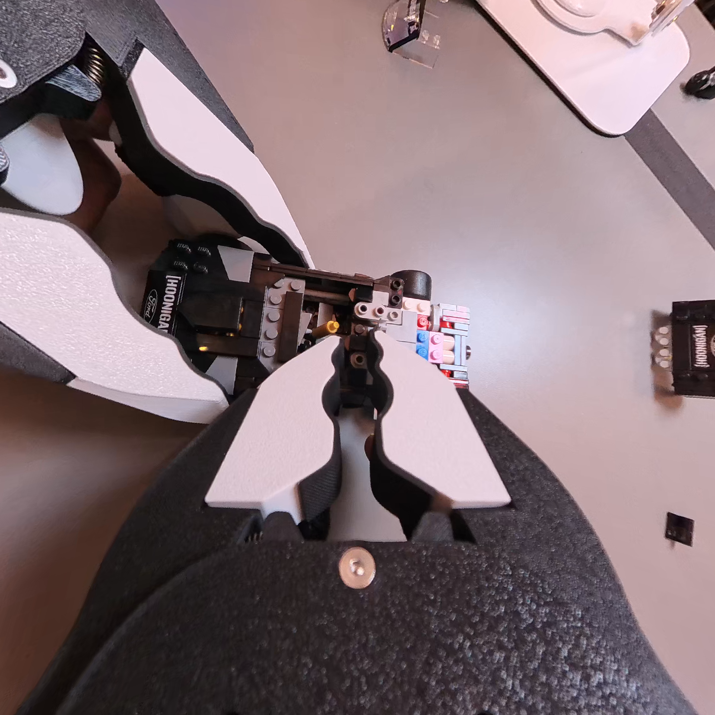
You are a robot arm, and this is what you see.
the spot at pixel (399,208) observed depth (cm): 18.7
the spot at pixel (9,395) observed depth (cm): 13.1
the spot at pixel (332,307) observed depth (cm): 15.4
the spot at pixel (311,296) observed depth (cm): 14.7
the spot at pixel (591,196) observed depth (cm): 22.3
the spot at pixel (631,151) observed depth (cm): 23.9
